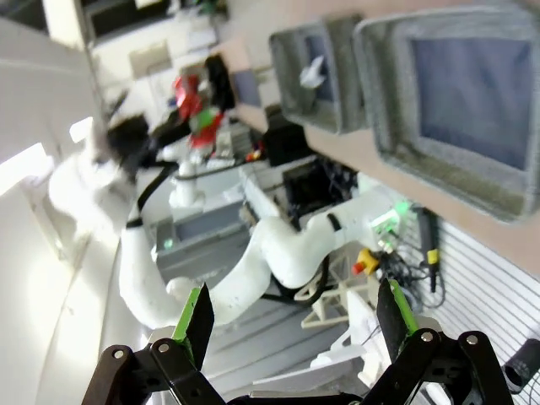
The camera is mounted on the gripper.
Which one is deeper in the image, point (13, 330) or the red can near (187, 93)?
point (13, 330)
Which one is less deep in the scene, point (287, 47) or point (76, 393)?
point (287, 47)
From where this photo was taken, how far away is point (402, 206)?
0.801 m
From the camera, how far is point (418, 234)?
0.760 m
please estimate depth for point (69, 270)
2.209 m
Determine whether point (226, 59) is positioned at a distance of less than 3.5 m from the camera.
yep
